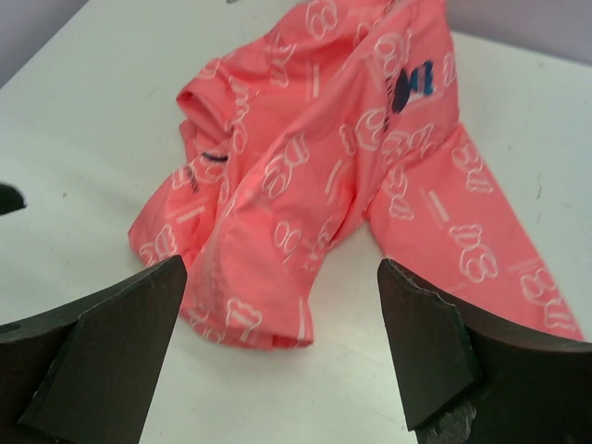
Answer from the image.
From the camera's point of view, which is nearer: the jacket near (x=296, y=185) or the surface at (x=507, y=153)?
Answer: jacket near (x=296, y=185)
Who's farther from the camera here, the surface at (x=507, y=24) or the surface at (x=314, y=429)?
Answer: surface at (x=507, y=24)
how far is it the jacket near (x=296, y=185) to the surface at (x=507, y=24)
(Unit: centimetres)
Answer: 44.0
